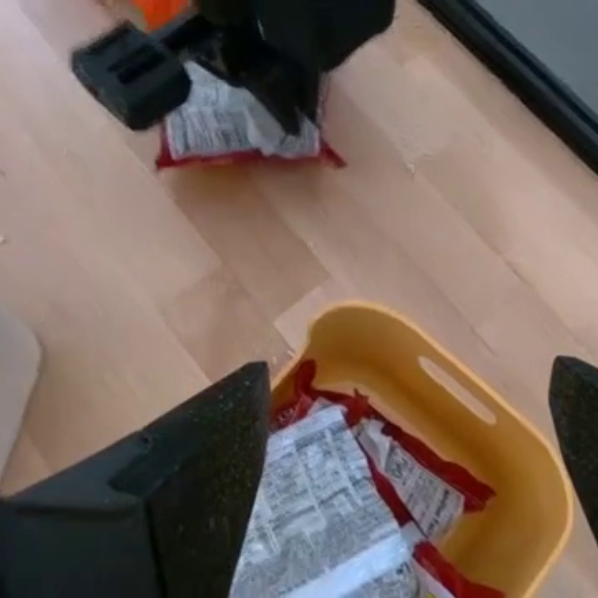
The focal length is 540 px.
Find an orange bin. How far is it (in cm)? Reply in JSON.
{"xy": [372, 354], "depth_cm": 28.5}
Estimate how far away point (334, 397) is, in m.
0.265
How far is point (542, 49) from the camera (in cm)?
152.2
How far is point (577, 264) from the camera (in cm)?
35.1
